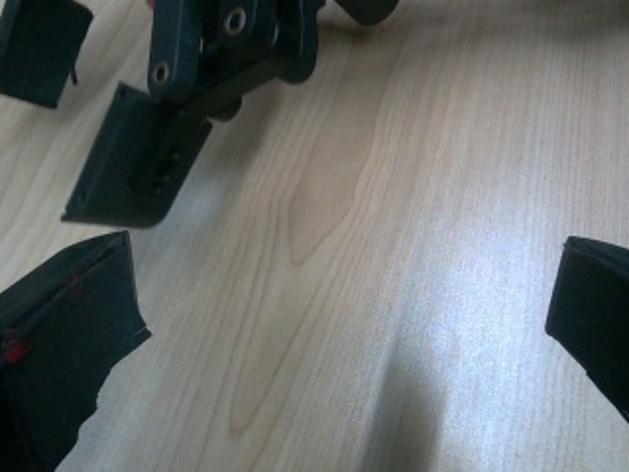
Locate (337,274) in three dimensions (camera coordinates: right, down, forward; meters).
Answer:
(0.008, 0.013, 0.150)

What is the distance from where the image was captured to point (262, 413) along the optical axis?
130 mm

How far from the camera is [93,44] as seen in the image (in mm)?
198

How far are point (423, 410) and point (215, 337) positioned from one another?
0.07 metres

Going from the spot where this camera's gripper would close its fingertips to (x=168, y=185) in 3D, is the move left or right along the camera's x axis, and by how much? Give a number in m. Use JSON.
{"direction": "left", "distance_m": 0.046}

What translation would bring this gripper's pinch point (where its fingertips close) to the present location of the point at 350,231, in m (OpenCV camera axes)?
(0.006, -0.008, 0.044)

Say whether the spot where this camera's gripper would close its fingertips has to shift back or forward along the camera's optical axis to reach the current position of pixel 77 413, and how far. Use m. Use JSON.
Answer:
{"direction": "back", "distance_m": 0.043}

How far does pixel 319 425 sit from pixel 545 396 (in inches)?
2.78

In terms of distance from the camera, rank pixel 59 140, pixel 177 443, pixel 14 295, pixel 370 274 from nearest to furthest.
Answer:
pixel 14 295
pixel 177 443
pixel 370 274
pixel 59 140

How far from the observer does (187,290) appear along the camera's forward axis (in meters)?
0.15

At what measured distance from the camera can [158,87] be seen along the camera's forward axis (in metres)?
0.09

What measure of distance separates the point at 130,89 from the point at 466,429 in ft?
0.43

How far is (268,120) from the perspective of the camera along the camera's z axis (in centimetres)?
17.9

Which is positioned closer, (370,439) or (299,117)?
(370,439)

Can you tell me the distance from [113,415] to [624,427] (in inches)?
6.10

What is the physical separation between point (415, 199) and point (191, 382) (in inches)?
4.03

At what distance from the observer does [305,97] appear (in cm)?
18.5

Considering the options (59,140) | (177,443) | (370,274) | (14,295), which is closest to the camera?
(14,295)

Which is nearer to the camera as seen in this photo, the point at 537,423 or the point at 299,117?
the point at 537,423

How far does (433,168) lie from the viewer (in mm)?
170

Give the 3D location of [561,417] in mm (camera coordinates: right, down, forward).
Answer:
(75, 55, 131)

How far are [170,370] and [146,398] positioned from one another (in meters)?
0.01

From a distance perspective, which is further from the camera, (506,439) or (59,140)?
(59,140)

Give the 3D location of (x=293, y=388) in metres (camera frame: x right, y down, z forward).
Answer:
(-0.007, 0.048, 0.133)

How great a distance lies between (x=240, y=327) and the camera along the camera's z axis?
141 mm

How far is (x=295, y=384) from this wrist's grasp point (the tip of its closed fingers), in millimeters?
47

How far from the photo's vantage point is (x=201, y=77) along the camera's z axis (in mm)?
96
